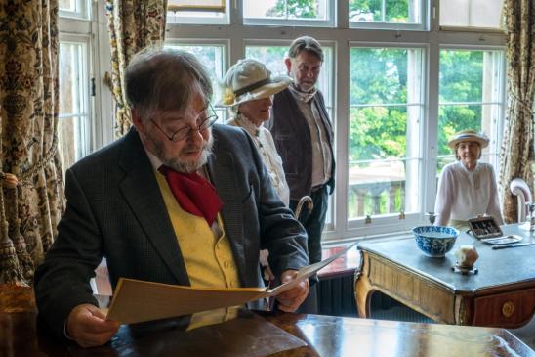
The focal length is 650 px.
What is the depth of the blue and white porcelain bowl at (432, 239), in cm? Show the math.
Edges: (412, 233), (458, 233)
Physical span ≈ 20.2 cm
Apparent span = 458 − 412 = 46 px
Depth = focal length × physical span ÷ apparent span = 650 × 20.2 ÷ 46 = 285.4 cm
